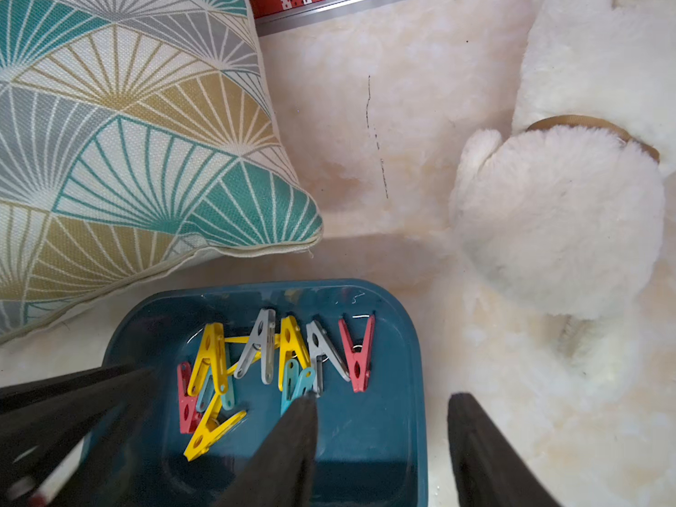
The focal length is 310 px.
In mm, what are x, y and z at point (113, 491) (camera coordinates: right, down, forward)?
(-160, 161, 252)

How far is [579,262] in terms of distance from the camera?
0.15m

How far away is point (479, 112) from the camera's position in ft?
0.96

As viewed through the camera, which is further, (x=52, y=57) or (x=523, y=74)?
(x=52, y=57)

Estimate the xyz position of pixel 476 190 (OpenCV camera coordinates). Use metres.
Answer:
(0.087, -0.036, 0.179)

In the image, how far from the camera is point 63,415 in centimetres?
15.4

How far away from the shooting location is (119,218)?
0.22 m

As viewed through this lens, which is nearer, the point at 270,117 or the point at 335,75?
the point at 270,117

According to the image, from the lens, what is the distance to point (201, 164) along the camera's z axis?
0.21 m

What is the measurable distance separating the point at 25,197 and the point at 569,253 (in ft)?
1.10

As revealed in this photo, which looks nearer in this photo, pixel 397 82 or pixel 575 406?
pixel 575 406

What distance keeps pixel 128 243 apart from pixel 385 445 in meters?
0.23

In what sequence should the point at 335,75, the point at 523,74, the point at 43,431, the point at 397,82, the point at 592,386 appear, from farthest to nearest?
the point at 335,75
the point at 397,82
the point at 523,74
the point at 592,386
the point at 43,431

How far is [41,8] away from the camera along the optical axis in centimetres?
24.0

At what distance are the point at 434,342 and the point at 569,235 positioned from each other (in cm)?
13.4

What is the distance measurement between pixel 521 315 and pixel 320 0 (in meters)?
0.46

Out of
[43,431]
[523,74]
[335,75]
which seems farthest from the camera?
[335,75]

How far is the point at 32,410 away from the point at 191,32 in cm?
24.5

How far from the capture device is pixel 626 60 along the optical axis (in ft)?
0.51

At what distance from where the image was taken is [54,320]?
0.28 meters

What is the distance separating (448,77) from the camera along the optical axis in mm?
315

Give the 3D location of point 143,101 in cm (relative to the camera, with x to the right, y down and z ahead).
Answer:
(-12.4, -9.2, 21.5)

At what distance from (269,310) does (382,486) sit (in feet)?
0.52
